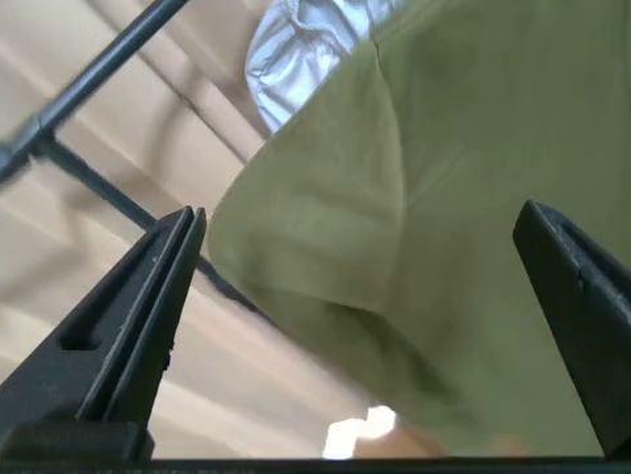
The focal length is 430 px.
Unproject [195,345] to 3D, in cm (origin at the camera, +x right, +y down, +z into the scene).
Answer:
(-24.6, 21.9, 88.7)

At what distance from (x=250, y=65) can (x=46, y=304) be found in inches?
19.24

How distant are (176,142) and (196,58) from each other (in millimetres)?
134

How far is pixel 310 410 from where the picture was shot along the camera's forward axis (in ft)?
3.845

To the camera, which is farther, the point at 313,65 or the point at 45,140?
the point at 313,65

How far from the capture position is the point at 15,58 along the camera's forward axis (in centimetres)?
57.8

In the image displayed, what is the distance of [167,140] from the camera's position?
691 millimetres

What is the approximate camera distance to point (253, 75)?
27.36 inches

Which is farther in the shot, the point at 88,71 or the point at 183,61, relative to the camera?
the point at 183,61

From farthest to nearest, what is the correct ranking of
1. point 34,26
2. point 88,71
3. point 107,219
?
point 107,219 → point 34,26 → point 88,71

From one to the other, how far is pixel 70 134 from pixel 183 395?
531 millimetres

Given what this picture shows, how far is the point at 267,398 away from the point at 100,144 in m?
0.683

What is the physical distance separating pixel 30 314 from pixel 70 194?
0.644 feet

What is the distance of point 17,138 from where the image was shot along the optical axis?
1.447ft

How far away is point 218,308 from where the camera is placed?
0.842 metres

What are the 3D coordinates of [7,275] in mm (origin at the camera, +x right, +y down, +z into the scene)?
(-449, 56, 635)

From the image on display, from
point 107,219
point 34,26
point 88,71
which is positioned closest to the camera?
point 88,71

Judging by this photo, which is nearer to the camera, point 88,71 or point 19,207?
point 88,71

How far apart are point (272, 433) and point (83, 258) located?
62.3cm

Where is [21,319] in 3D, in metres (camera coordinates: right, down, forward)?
(-0.440, 0.123, 0.654)

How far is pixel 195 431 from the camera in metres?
0.990

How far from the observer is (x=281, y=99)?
27.59 inches

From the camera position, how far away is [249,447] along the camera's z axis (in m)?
1.083
